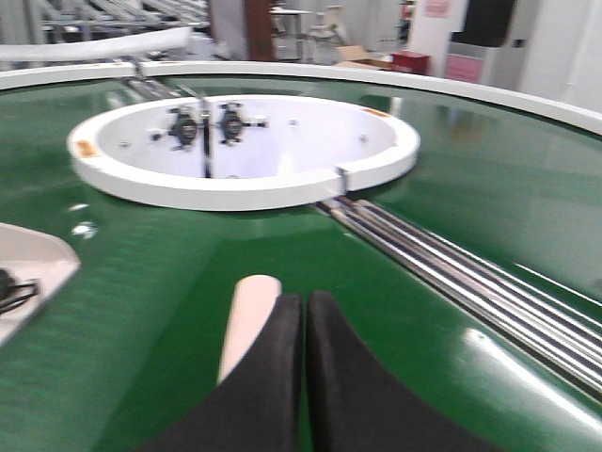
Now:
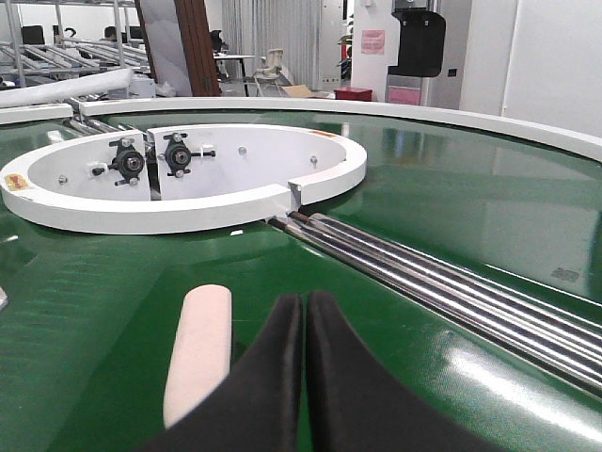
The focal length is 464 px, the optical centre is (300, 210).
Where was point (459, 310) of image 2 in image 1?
[492, 313]
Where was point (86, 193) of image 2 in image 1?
[145, 159]
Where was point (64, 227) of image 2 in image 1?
[128, 197]
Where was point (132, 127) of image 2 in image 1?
[188, 91]
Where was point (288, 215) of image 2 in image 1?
[335, 198]
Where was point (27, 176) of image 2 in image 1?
[94, 143]
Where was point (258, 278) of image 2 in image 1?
[302, 263]
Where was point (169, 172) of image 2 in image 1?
[222, 140]
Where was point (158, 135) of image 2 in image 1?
[213, 104]
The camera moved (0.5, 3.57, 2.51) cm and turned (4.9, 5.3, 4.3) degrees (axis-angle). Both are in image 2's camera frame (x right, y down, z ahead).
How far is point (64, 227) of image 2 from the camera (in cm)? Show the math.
Match in image 1: (128, 197)
Lens distortion: small
Without the rotation = (128, 197) rotated by (-4.9, -5.3, -4.3) degrees = (78, 252)
Parallax in y = 252 − 227 = 25 px
Pixels from centre = 252 − 210 = 42 px
Depth = (focal length × move down − pixels from centre × move ahead) / parallax = (464 × 3.57 − 42 × 2.51) / 25 = (1656.48 − 105.42) / 25 = 1551.06 / 25 = 62.0 cm
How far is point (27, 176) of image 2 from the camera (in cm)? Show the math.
Match in image 1: (94, 143)
Lens distortion: small
Without the rotation = (94, 143) rotated by (-4.9, -5.3, -4.3) degrees = (39, 199)
Parallax in y = 199 − 176 = 23 px
Pixels from centre = 199 − 210 = -11 px
Depth = (focal length × move down − pixels from centre × move ahead) / parallax = (464 × 3.57 − (-11) × 2.51) / 23 = (1656.48 − (-27.61)) / 23 = 1684.09 / 23 = 73.2 cm
